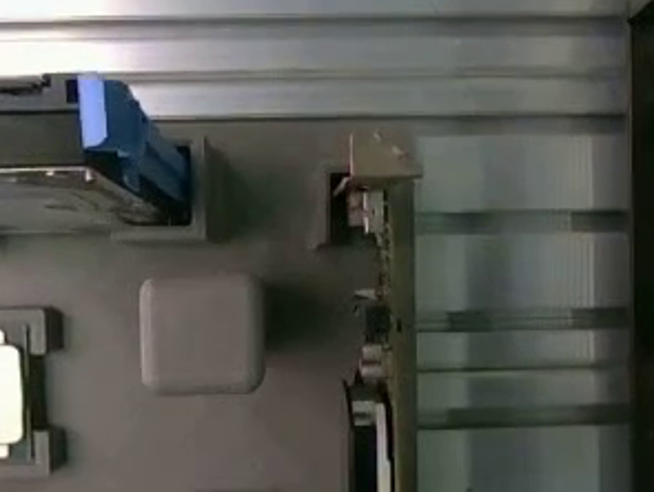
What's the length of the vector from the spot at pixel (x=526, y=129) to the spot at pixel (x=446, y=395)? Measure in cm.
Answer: About 11.2 cm
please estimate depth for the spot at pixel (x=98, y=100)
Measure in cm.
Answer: About 19.0 cm
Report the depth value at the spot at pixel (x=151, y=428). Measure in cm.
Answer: About 34.4 cm
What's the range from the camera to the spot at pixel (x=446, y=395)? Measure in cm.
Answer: About 35.2 cm
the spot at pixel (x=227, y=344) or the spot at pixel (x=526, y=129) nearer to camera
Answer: The spot at pixel (x=227, y=344)
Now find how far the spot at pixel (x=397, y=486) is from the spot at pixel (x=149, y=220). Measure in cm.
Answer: About 12.3 cm
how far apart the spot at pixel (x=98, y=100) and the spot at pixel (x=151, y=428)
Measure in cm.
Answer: About 18.6 cm
